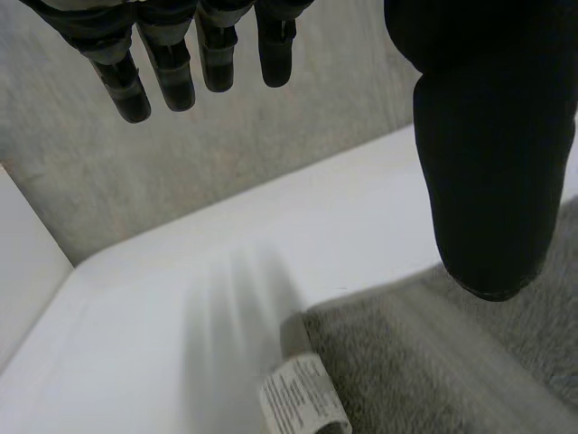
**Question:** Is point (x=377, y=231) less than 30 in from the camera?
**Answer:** yes

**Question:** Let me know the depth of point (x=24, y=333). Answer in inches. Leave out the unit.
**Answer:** 15.1

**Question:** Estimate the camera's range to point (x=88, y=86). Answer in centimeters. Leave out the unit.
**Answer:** 47.8

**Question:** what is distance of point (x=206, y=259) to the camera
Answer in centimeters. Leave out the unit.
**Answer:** 39.0

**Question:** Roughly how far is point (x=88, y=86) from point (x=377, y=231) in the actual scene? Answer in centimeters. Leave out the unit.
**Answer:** 42.9

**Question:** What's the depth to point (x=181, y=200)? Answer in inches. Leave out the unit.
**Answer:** 22.0

